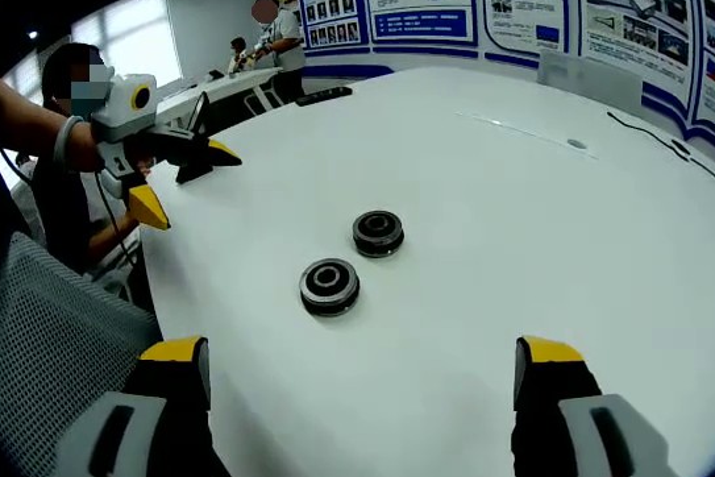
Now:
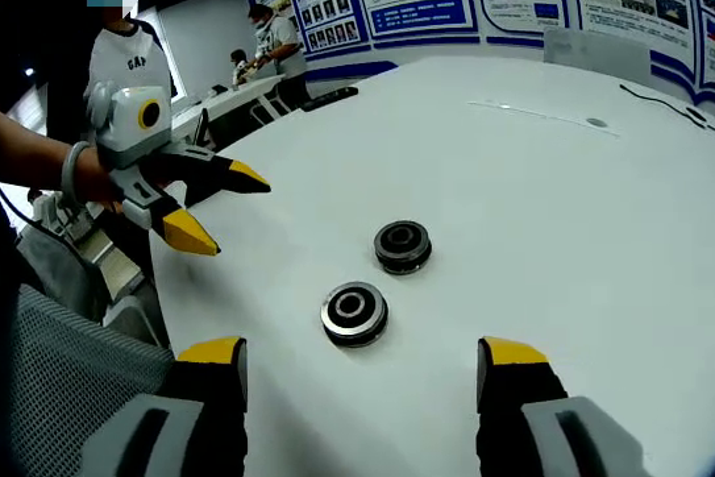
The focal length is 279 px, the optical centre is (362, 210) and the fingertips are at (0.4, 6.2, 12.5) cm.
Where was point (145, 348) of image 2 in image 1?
[132, 311]
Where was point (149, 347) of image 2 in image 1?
[136, 310]
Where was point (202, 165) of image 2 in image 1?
[184, 143]
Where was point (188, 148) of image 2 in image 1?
[172, 129]
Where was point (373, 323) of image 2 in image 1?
[346, 295]
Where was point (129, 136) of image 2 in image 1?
[122, 114]
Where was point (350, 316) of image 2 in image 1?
[326, 286]
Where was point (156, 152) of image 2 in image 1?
[142, 131]
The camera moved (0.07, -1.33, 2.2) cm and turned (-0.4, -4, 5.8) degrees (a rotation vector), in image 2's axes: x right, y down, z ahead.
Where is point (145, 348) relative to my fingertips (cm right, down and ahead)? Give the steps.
In image 1: (132, 311)
Lens distortion: too large to triangulate
Depth by eye ≈ 16.6 cm
Right of the camera ≈ -18.9 cm
Down from the camera ≈ 12.1 cm
Offset = (right, down, depth) - fingertips = (-18.9, 12.1, 16.6) - (0.4, 6.2, 12.5) = (-19.3, 5.9, 4.1) cm
Between the fingers? no
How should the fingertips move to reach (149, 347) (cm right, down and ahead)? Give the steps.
In image 1: (136, 310)
Lens distortion: too large to triangulate
Depth by eye ≈ 17.2 cm
Right of the camera ≈ -19.0 cm
Down from the camera ≈ 12.2 cm
Offset = (right, down, depth) - fingertips = (-19.0, 12.2, 17.2) - (0.4, 6.2, 12.5) = (-19.4, 6.0, 4.7) cm
Between the fingers? no
